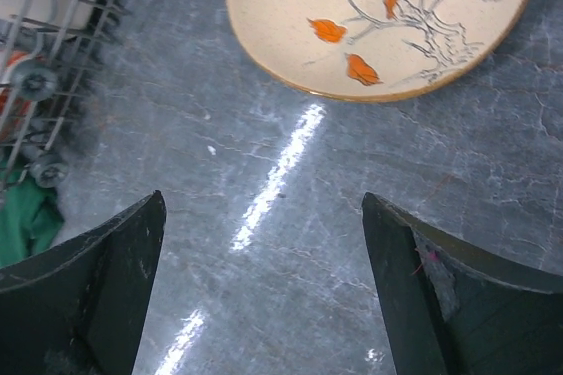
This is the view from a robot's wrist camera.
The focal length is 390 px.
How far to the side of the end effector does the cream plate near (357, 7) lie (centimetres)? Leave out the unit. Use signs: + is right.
6.1
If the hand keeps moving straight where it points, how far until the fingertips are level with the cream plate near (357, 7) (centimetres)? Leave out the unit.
15.6
